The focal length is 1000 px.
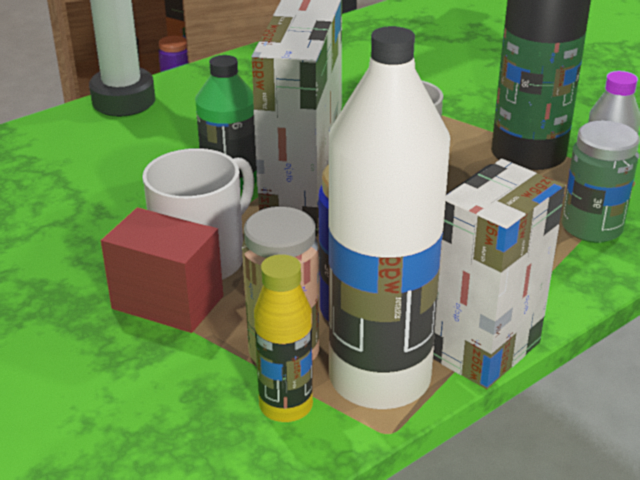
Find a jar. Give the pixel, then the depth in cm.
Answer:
(600, 181), 97.1 cm

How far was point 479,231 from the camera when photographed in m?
0.768

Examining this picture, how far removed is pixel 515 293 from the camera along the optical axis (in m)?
0.807

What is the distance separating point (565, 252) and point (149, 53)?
1.780m

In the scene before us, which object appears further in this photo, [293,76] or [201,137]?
[201,137]

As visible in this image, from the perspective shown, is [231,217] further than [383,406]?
Yes

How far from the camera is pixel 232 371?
864 millimetres

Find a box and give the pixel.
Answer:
[296,102]

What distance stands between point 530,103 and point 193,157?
37.7 cm

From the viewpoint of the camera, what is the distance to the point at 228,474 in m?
0.769

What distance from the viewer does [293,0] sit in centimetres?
103.6

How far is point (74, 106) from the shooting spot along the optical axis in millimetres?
1272

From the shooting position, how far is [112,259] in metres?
0.897

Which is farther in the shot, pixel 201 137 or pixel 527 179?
pixel 201 137

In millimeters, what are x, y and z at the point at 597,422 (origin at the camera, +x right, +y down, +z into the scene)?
(530, 349, 1906)

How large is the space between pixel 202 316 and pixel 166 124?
0.388 meters

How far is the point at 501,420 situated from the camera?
75.27 inches

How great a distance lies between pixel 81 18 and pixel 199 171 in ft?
5.318

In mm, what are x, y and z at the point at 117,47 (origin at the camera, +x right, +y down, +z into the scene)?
(-246, -233, 1210)
